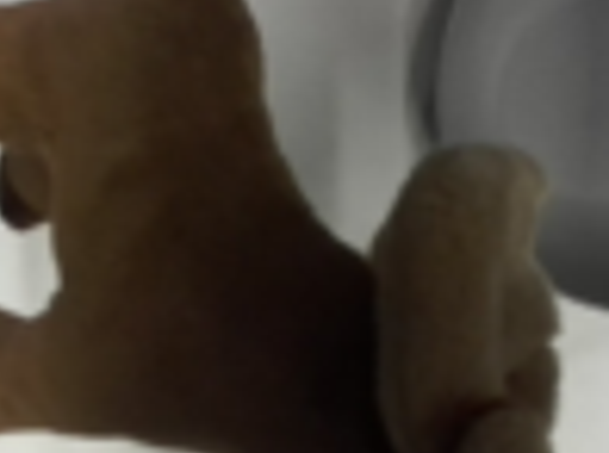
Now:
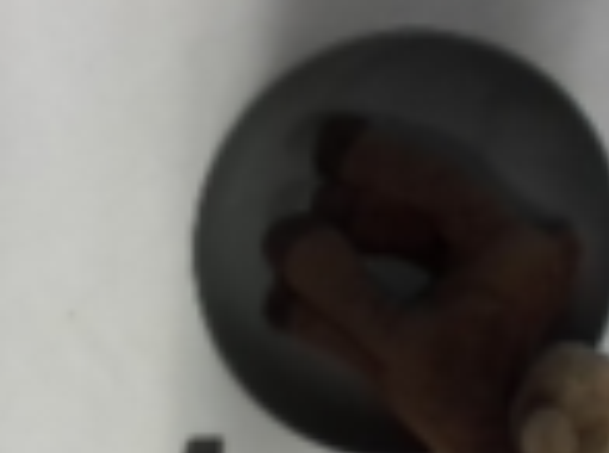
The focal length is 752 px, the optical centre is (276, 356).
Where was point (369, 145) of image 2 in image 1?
moved
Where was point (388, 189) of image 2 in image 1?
moved
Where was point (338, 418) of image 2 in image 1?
[594, 278]
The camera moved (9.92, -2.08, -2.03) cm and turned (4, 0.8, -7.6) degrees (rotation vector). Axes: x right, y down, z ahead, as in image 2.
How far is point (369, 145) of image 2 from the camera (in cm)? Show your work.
Match in image 1: it moved, so can't triangulate
Depth by eye ~ 30.0 cm
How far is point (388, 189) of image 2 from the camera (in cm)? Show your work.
Match in image 1: it moved, so can't triangulate
Depth by eye ~ 30.0 cm
